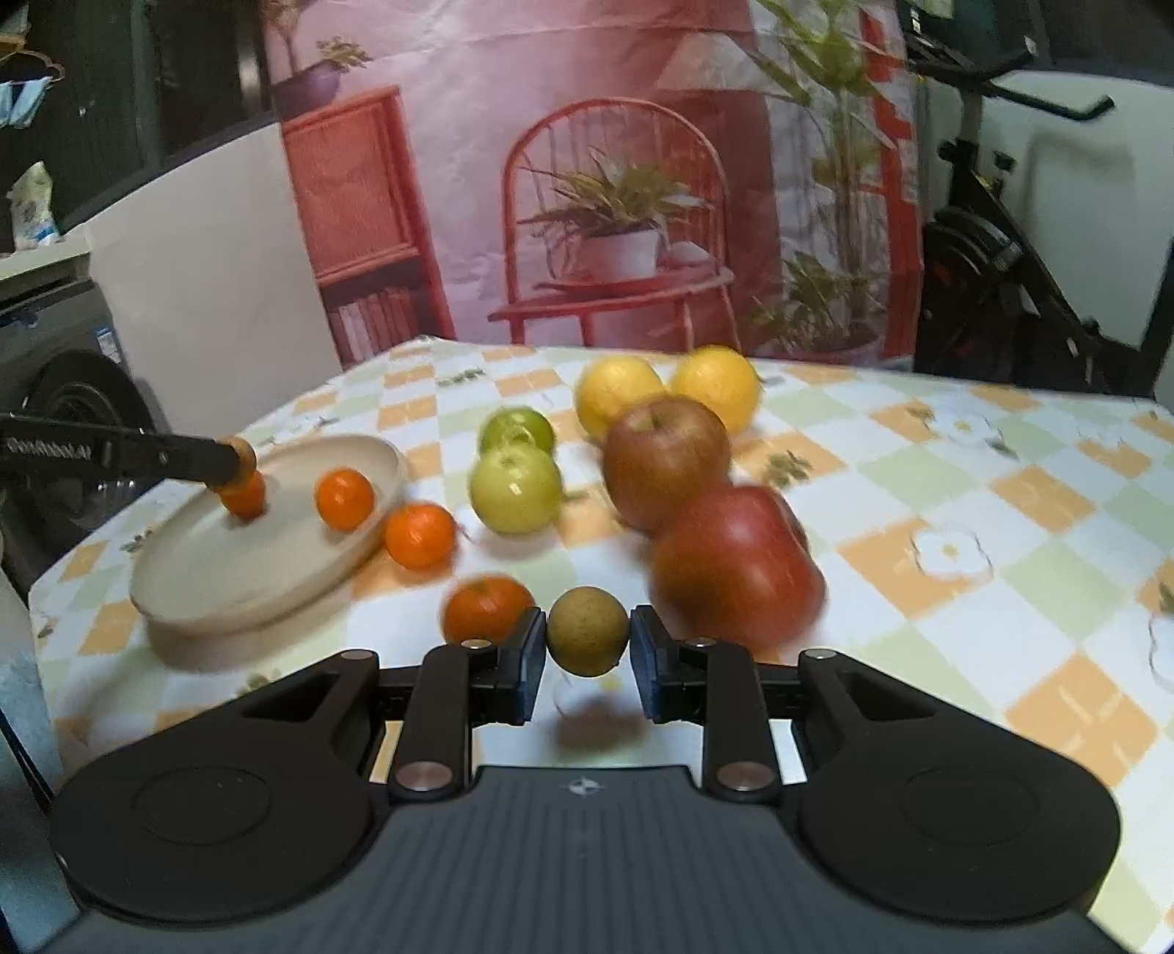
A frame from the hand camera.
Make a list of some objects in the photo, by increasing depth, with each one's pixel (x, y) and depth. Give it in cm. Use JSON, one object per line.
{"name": "green fruit", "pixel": [587, 632], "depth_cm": 13.7}
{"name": "red apple", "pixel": [736, 565], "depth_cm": 16.1}
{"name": "red apple", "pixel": [662, 453], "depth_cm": 23.4}
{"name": "green fruit", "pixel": [515, 489], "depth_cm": 26.0}
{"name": "beige plate", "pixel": [204, 571], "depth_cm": 28.6}
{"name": "green fruit", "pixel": [516, 424], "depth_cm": 30.6}
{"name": "yellow lemon", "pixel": [719, 378], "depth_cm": 30.9}
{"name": "yellow lemon", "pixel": [609, 386], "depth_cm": 32.0}
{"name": "black exercise bike", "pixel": [993, 310], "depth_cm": 93.2}

